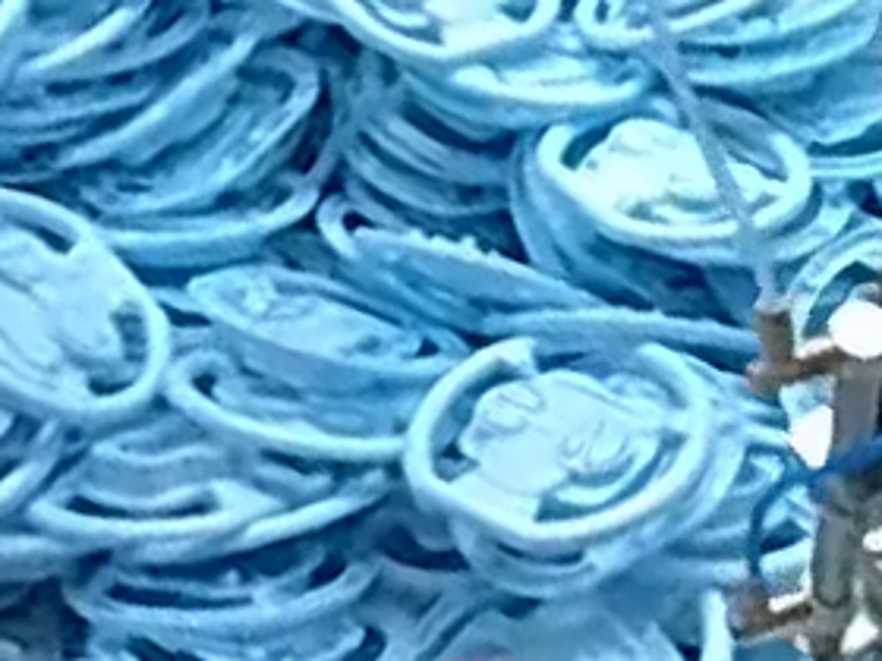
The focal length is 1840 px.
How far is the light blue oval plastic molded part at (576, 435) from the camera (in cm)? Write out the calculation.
Endpoints: (402, 453), (711, 451)
Physical size ≈ 10.6 cm
Size in pixels = √((711 − 402)² + (453 − 451)²) = 309 px
Depth = focal length × physical size / size in pixels = 1840 × 10.6 / 309 = 63.1 cm
